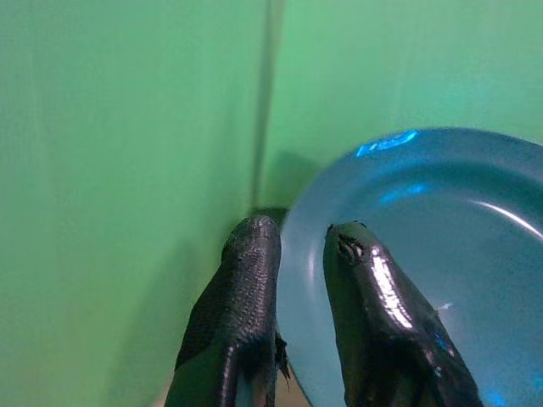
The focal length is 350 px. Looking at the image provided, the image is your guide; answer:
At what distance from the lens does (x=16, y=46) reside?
0.169 meters

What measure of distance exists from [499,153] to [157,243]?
0.280m

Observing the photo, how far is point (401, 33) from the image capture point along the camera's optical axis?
43.5cm

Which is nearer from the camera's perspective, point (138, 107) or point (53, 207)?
point (53, 207)

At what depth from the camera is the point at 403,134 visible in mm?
228

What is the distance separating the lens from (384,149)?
228 millimetres

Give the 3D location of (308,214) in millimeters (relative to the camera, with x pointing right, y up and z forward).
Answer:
(22, -8, 222)

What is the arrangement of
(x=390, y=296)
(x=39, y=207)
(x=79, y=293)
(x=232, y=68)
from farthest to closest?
(x=232, y=68), (x=79, y=293), (x=39, y=207), (x=390, y=296)

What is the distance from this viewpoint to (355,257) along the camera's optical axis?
0.076 metres

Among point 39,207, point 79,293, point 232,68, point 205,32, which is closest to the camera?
point 39,207

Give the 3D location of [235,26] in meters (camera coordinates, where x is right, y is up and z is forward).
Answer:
(-0.044, 0.201, 0.394)

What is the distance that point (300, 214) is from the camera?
0.726ft

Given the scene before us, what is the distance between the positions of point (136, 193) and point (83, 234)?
58 mm

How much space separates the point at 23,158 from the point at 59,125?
29 millimetres

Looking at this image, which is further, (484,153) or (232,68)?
(232,68)

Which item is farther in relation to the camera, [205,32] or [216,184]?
[216,184]

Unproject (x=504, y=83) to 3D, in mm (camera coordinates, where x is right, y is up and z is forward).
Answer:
(286, 148, 427)

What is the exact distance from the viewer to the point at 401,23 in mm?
432

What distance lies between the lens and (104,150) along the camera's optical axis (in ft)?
0.779

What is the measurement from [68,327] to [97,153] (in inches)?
4.67

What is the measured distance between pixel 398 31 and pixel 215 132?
0.265 meters

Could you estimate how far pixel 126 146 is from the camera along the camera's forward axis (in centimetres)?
25.8

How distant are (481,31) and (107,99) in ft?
1.410
